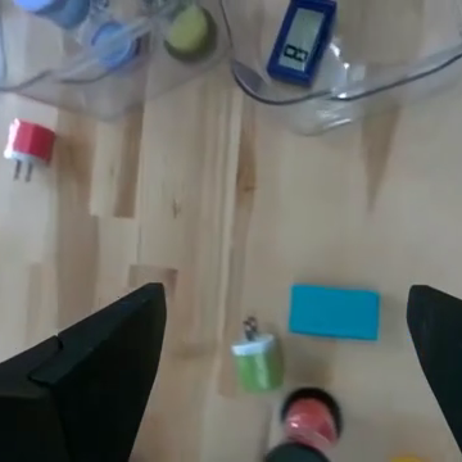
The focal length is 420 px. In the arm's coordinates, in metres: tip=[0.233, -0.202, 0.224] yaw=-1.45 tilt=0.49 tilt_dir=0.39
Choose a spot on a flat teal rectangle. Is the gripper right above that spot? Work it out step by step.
Flat teal rectangle: at (334, 312)
Where the gripper would land: (298, 293)
Offset right in the image: about 0.026 m
Offset up in the image: about -0.013 m
Image right, in the arm's axes = (cos(yaw), sin(yaw)) = (cos(-1.45), sin(-1.45)) = (0.121, -0.993)
Image up, in the arm's axes = (-sin(yaw), cos(yaw)) = (0.993, 0.121)
Move = offset right * image right + offset up * image up = 0.026 * (0.121, -0.993) + (-0.013) * (0.993, 0.121) = (-0.010, -0.027) m
Target = tip + move = (0.233, -0.202) + (-0.010, -0.027) = (0.223, -0.229) m
Length of the move = sqrt((-0.010)^2 + (-0.027)^2) = 0.029 m
Lined up (within 0.02 m)? 0.029 >= 0.02, so no
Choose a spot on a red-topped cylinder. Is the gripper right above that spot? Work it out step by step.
Red-topped cylinder: at (309, 417)
Where the gripper would land: (298, 293)
Offset right in the image: about 0.007 m
Offset up in the image: about -0.086 m
Image right, in the arm's axes = (cos(yaw), sin(yaw)) = (cos(-1.45), sin(-1.45)) = (0.121, -0.993)
Image up, in the arm's axes = (-sin(yaw), cos(yaw)) = (0.993, 0.121)
Move = offset right * image right + offset up * image up = 0.007 * (0.121, -0.993) + (-0.086) * (0.993, 0.121) = (-0.085, -0.017) m
Target = tip + move = (0.233, -0.202) + (-0.085, -0.017) = (0.148, -0.219) m
Length of the move = sqrt((-0.085)^2 + (-0.017)^2) = 0.087 m
Lined up (within 0.02 m)? 0.087 >= 0.02, so no
